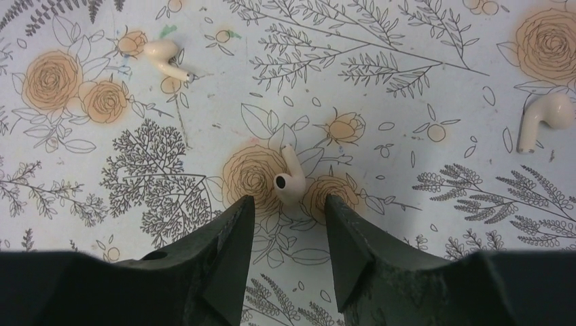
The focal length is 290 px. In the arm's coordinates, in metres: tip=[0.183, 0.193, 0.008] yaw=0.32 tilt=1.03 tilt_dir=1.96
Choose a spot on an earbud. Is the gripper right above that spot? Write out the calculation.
Earbud: at (551, 110)
Spot straight below the gripper: (289, 202)
Offset right in the picture ≈ 0.126 m
Offset up in the picture ≈ 0.041 m
Picture right, in the arm's axes = (cos(yaw), sin(yaw)) = (cos(0.32), sin(0.32)) = (0.949, 0.315)
Picture up, in the arm's axes = (-sin(yaw), cos(yaw)) = (-0.315, 0.949)
Move = offset right × picture right + offset up × picture up = 0.126 × (0.949, 0.315) + 0.041 × (-0.315, 0.949) = (0.107, 0.079) m
Goal = tip + move = (0.183, 0.193) + (0.107, 0.079) = (0.290, 0.272) m
Length of the move = √(0.107² + 0.079²) = 0.133 m
Lined up (within 0.02 m)? 0.133 ≥ 0.02, so no
